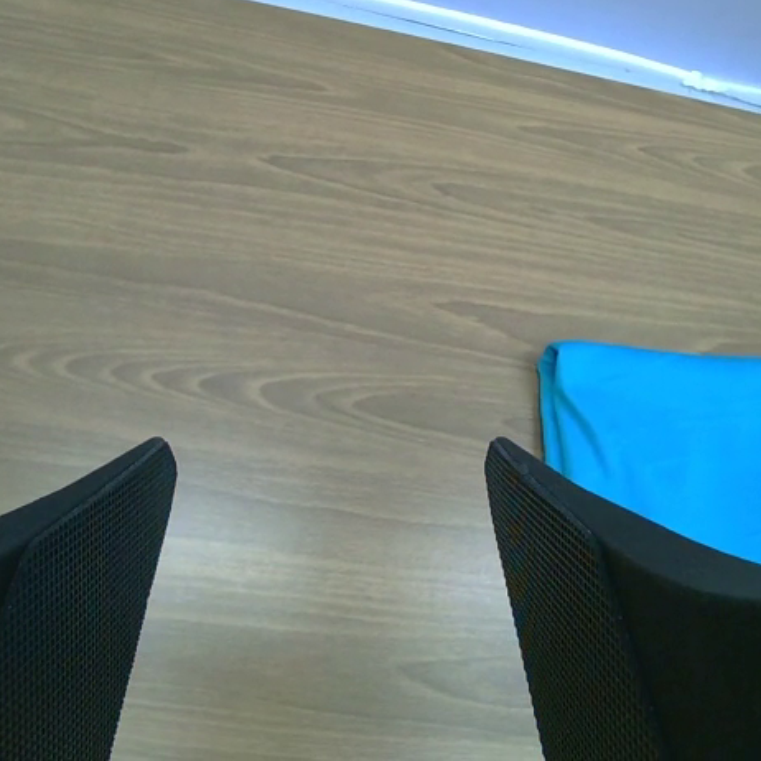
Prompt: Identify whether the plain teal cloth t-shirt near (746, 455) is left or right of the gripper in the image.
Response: right

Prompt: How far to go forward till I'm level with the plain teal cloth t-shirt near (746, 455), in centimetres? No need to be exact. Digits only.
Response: 14

